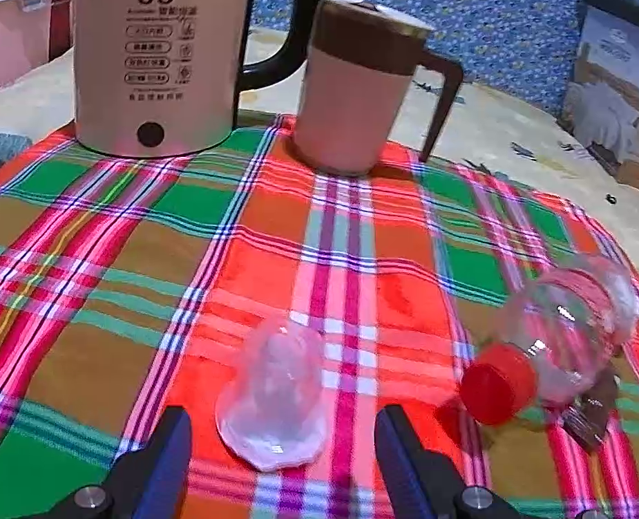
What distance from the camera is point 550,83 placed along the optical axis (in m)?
1.29

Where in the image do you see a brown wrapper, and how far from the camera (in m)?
(592, 422), 0.176 m

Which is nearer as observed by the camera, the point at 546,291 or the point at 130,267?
the point at 546,291

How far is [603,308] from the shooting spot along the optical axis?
0.554 ft

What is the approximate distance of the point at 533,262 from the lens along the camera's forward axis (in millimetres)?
298

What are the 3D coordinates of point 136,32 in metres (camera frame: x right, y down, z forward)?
(-0.117, -0.156, 0.239)

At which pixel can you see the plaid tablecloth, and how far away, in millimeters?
(25, 327), 152 millimeters

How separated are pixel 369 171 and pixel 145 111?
0.596 feet

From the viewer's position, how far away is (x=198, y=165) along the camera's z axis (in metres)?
0.29

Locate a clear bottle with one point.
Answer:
(556, 332)

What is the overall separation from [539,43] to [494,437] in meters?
1.51

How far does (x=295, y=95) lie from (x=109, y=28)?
1.768 feet

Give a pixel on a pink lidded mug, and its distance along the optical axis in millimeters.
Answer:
(356,83), 287 millimeters

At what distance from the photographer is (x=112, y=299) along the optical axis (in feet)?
0.58

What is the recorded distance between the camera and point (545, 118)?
1293 millimetres

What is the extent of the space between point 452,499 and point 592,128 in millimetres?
1484

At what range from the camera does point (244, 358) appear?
16.7 centimetres

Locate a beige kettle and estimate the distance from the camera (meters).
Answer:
(164, 50), 0.253 meters

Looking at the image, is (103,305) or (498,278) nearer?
(103,305)

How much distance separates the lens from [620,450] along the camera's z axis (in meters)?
0.17

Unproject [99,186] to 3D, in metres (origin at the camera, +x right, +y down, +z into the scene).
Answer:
(-0.141, -0.051, 0.249)

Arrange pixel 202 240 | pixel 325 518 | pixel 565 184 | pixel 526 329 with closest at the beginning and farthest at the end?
pixel 325 518 < pixel 526 329 < pixel 202 240 < pixel 565 184

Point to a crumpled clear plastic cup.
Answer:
(274,406)
